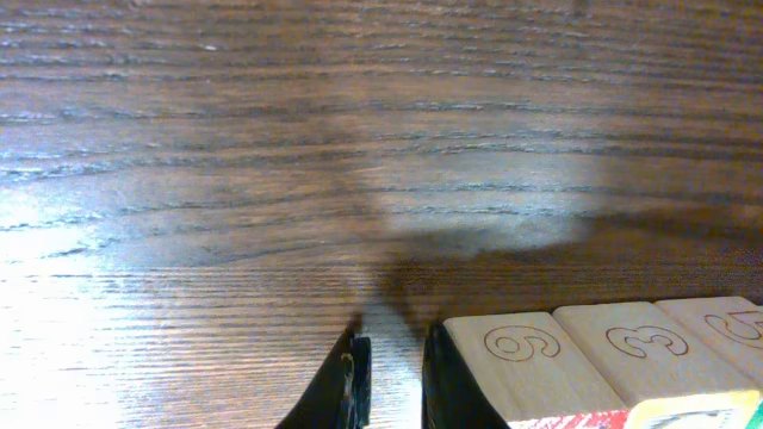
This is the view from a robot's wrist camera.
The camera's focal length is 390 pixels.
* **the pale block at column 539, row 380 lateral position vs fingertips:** Right 34 mm.
